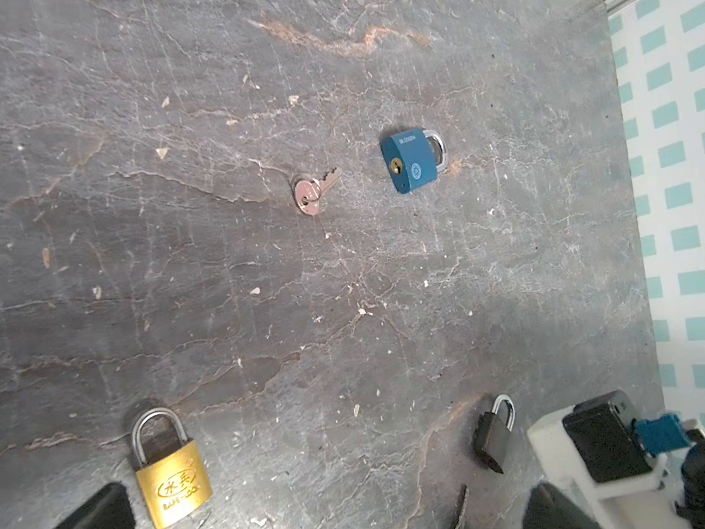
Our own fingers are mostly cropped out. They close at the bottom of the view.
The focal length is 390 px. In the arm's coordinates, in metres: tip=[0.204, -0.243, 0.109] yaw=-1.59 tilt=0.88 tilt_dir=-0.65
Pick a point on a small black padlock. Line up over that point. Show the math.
Small black padlock: pixel (492, 431)
Going straight down, the gripper lands at: (195, 449)
Offset right in the picture ≈ 0.213 m
Offset up in the picture ≈ -0.010 m, ignoring height (the point only appears above the landing spot because of the viewpoint)
Picture right, in the arm's axes = (cos(yaw), sin(yaw)) = (cos(-1.59), sin(-1.59)) = (-0.019, -1.000)
Picture up, in the arm's axes = (-sin(yaw), cos(yaw)) = (1.000, -0.019)
Move = offset right · picture right + offset up · picture up = 0.213 · (-0.019, -1.000) + (-0.010) · (1.000, -0.019) = (-0.014, -0.213) m
Target = tip + move = (0.204, -0.243) + (-0.014, -0.213) = (0.190, -0.456) m
Length of the move = √((-0.014)² + (-0.213)²) = 0.213 m
Lined up to begin with (within 0.02 m)? 0.213 ≥ 0.02, so no
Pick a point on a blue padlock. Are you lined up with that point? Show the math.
Blue padlock: pixel (406, 149)
Going straight down, the gripper lands at: (195, 449)
Offset right in the picture ≈ 0.130 m
Offset up in the picture ≈ 0.169 m
Picture right, in the arm's axes = (cos(yaw), sin(yaw)) = (cos(-1.59), sin(-1.59)) = (-0.019, -1.000)
Picture up, in the arm's axes = (-sin(yaw), cos(yaw)) = (1.000, -0.019)
Move = offset right · picture right + offset up · picture up = 0.130 · (-0.019, -1.000) + 0.169 · (1.000, -0.019) = (0.167, -0.133) m
Target = tip + move = (0.204, -0.243) + (0.167, -0.133) = (0.371, -0.376) m
Length of the move = √(0.167² + (-0.133)²) = 0.213 m
Lined up (within 0.02 m)? 0.213 ≥ 0.02, so no
